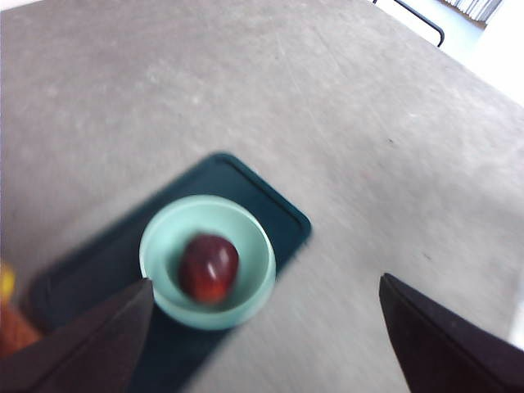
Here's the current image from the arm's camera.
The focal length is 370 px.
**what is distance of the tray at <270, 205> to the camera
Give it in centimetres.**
46.2 cm.

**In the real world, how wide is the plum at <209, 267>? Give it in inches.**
2.2 in.

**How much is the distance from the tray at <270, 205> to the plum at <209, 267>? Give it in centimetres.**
13.8 cm.

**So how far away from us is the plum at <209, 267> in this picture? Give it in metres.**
0.351 m.

